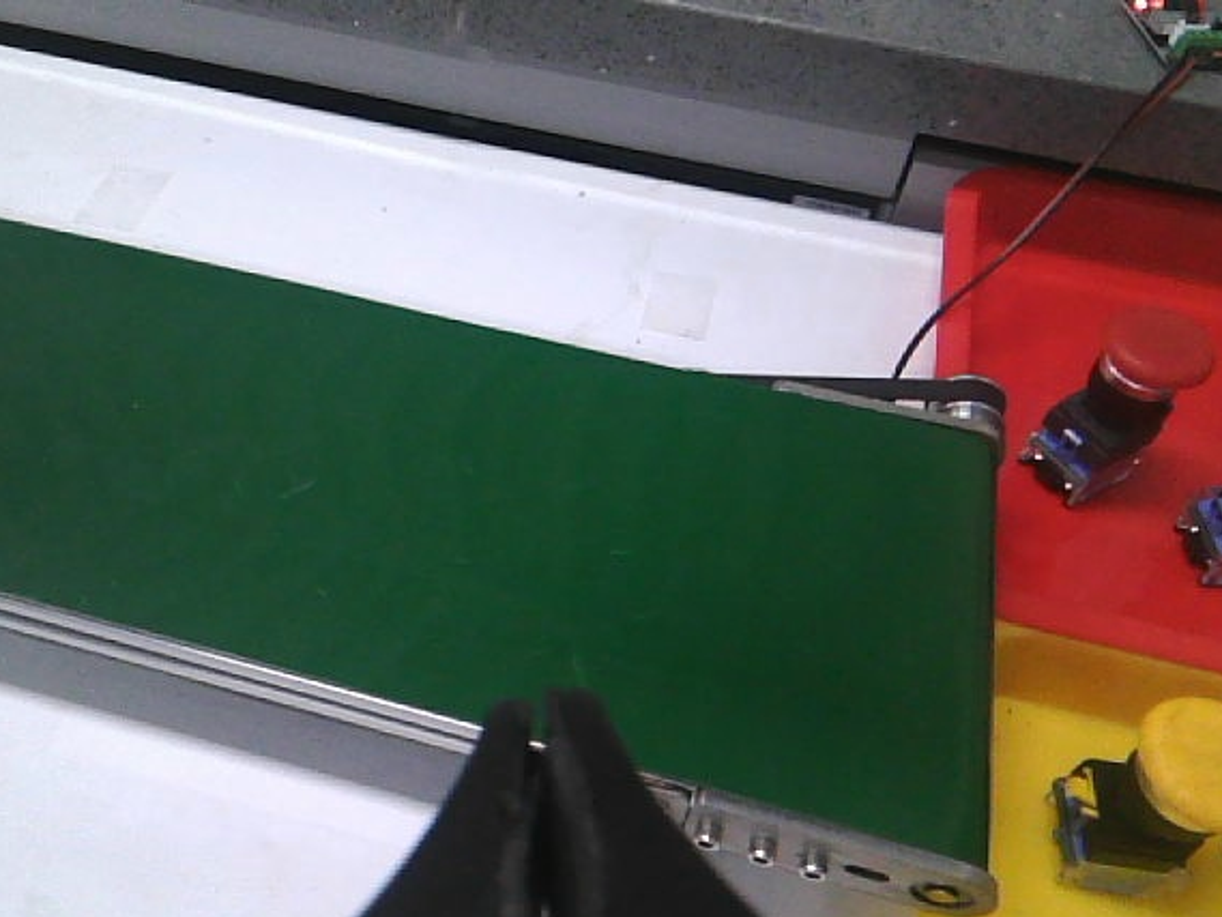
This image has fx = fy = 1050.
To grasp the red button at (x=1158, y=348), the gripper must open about 0.035 meters.
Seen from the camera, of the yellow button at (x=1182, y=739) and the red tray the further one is the red tray.
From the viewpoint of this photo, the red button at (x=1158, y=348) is 0.376 meters away.
